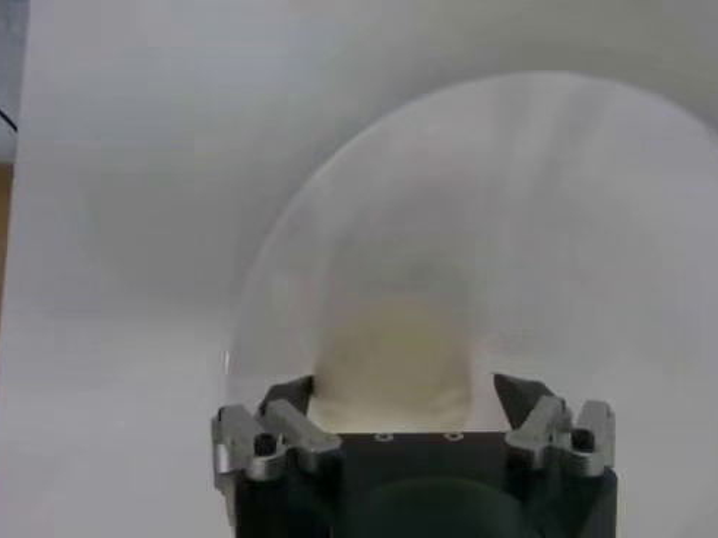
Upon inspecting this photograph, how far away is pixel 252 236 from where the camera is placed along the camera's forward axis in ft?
0.781

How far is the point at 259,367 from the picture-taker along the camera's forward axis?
229 millimetres

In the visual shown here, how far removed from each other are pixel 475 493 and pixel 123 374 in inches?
7.13

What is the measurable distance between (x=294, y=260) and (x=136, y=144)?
0.303 ft

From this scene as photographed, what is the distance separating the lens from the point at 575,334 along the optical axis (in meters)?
0.251

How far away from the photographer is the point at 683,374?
257 millimetres

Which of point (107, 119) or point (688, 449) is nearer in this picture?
point (107, 119)

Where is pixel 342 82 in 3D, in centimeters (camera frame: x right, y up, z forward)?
(-0.8, 9.1, 23.8)

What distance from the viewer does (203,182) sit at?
9.25 inches

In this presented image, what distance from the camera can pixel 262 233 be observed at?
9.39 inches

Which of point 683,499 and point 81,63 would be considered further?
point 683,499

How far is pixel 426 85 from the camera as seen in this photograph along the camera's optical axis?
0.241 metres

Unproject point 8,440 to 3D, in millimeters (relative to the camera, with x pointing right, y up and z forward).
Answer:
(-167, -82, 235)

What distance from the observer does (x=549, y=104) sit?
227mm

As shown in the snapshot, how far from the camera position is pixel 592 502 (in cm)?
13.5

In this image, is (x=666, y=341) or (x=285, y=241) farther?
(x=666, y=341)

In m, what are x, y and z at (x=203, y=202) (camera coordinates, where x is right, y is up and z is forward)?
(-0.074, 0.032, 0.235)

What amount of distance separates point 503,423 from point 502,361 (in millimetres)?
34

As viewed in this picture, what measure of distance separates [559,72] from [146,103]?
20.4 cm

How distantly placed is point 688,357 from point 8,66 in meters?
0.828

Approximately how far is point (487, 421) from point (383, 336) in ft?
0.242
